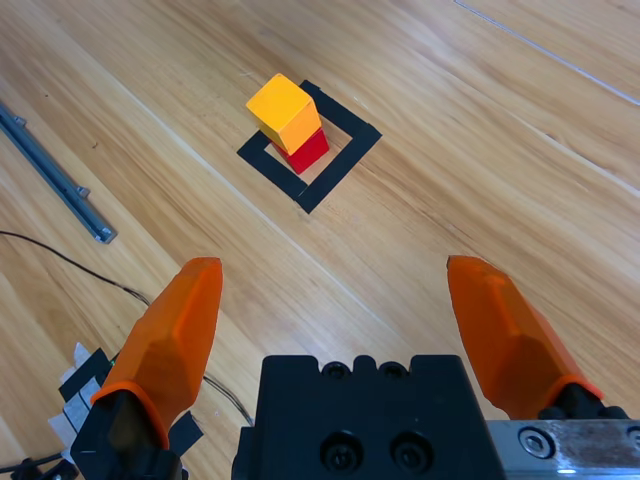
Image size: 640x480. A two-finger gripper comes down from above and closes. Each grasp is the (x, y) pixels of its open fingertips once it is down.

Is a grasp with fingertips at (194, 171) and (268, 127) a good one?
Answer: No

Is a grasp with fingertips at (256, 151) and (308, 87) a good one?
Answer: Yes

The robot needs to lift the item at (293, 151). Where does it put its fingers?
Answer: [[240, 118], [341, 126]]

